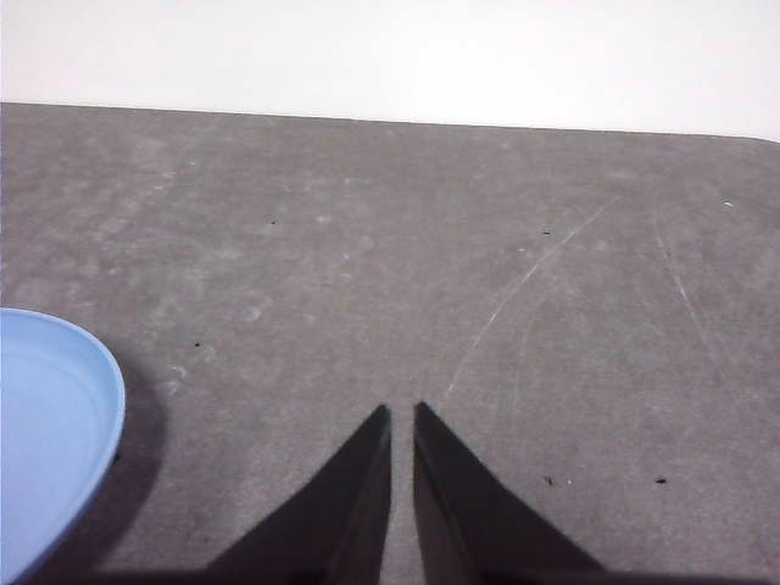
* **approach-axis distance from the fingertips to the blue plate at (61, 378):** 0.136 m.
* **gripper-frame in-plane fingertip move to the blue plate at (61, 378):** Left by 0.168 m, down by 0.067 m.
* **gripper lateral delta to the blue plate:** Left by 0.168 m.
